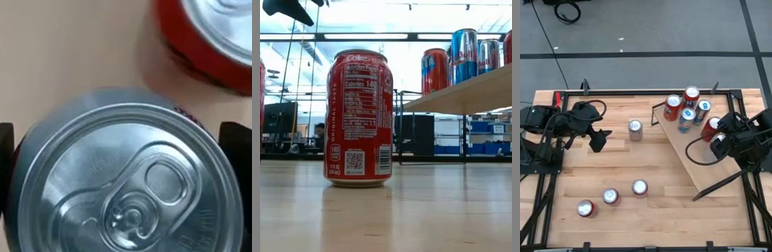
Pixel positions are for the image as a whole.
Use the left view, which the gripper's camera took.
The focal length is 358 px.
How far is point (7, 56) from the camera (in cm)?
23.3
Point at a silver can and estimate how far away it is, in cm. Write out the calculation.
Location: (123, 188)
Edges: (12, 179), (236, 179)
Size in the image = 236 − 12 = 224 px
Actual size ≈ 5.4 cm
Depth = focal length × actual size ÷ size in the image = 358 × 5.4 ÷ 224 = 8.6 cm
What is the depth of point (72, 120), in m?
0.087
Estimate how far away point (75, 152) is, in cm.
8.5
